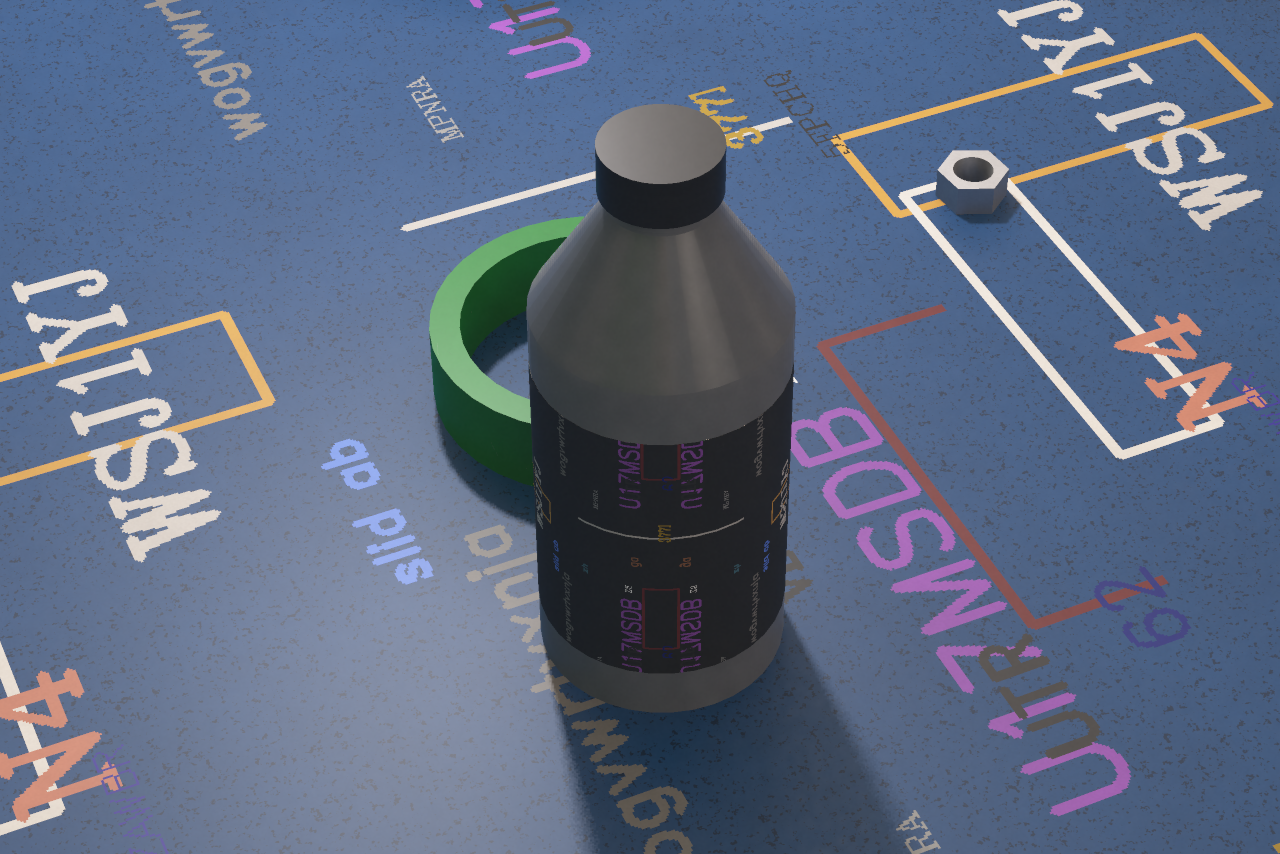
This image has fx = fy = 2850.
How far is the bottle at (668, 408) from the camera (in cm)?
68.8
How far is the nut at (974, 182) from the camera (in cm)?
88.3
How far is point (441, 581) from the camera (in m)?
0.770
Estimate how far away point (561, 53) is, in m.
0.947
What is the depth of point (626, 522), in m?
0.689
